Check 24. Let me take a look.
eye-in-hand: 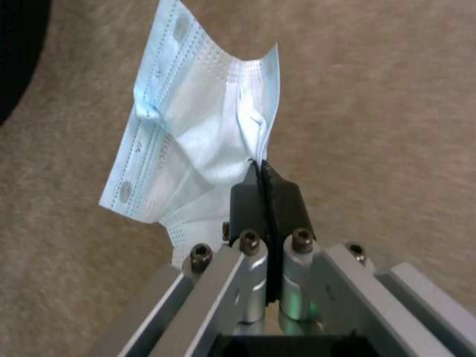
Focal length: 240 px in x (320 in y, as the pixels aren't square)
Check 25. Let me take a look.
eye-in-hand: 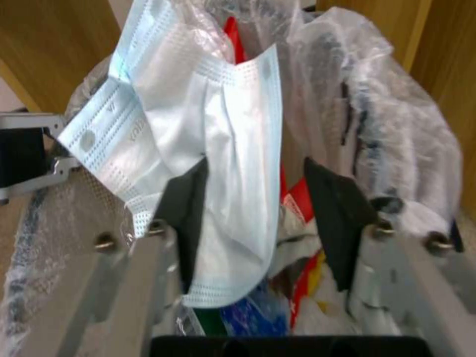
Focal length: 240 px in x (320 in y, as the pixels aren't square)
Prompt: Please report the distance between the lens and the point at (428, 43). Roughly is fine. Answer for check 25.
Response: 38 cm

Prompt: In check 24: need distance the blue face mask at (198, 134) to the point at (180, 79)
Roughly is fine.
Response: 3 cm

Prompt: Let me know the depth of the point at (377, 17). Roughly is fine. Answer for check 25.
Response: 47 cm

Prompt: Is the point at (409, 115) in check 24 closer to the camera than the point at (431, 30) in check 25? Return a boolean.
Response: true

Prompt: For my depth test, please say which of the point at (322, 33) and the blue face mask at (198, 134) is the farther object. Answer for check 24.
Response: the point at (322, 33)

